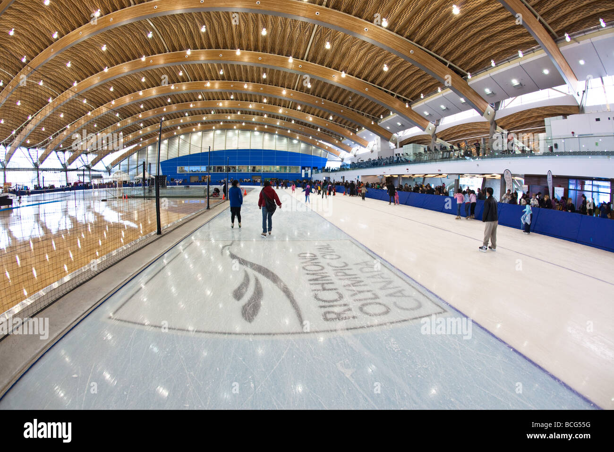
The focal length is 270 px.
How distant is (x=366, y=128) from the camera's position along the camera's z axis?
36.3 meters

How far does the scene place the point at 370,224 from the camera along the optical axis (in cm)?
1096

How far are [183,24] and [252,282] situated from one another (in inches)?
998

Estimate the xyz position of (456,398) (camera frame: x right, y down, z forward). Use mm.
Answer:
(1130, 1309, 2014)

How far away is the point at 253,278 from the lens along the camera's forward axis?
181 inches

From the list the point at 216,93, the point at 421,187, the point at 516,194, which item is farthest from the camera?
the point at 216,93

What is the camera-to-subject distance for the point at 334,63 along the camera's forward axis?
2455cm

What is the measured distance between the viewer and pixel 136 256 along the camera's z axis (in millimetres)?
5766

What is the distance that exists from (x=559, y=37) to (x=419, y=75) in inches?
374

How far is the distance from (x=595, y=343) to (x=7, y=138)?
1937 centimetres

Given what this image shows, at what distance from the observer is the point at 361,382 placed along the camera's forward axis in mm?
2162

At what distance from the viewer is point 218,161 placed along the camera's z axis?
59.2 metres

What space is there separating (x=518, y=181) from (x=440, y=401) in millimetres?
28378

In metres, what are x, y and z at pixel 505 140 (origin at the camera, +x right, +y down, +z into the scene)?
(12.86, -5.52, 17.20)

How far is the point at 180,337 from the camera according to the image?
2799 mm

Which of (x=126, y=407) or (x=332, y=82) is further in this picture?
(x=332, y=82)

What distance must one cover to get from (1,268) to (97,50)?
28.7 meters

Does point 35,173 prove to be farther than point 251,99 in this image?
No

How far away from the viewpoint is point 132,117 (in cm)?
4216

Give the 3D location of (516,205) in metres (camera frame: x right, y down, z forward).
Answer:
(9.32, -0.89, 11.81)

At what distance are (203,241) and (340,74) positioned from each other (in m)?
23.5

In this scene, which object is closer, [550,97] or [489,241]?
[489,241]

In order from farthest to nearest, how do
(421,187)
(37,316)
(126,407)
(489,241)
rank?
(421,187)
(489,241)
(37,316)
(126,407)
